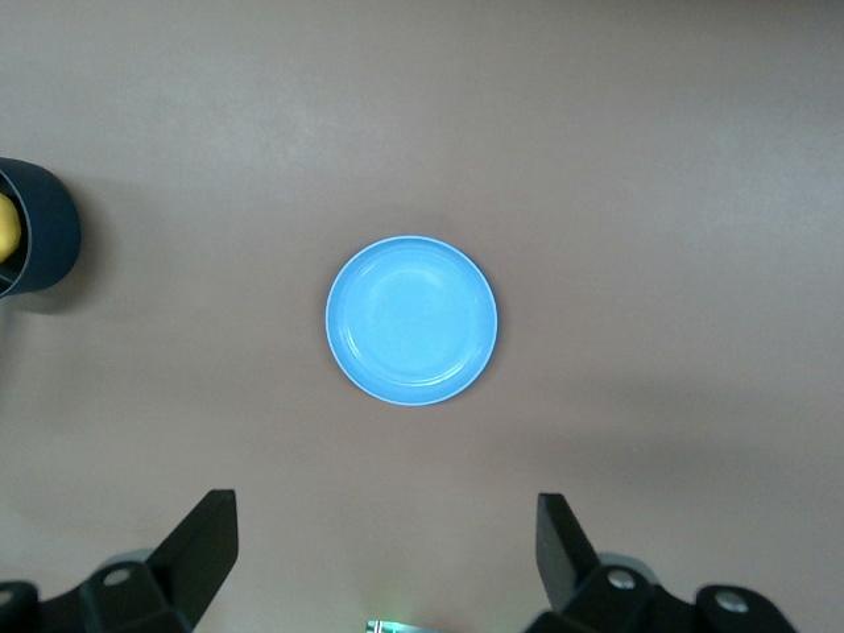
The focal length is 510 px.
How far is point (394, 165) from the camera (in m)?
0.582
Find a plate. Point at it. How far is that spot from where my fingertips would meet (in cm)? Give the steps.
Where the fingertips would meet: pixel (391, 504), depth ≈ 16.4 cm
Plate: pixel (412, 315), depth ≈ 60.5 cm
Ahead = object depth - fingertip depth = 60.5 - 16.4 = 44.1 cm
Right of the fingertips ≈ -0.5 cm
Down from the fingertips ≈ -6.3 cm
Distance = sqrt(ahead^2 + right^2 + down^2) = sqrt(44.1^2 + (-0.5)^2 + (-6.3)^2) = 44.6 cm
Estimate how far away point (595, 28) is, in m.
0.541
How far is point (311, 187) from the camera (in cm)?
59.4
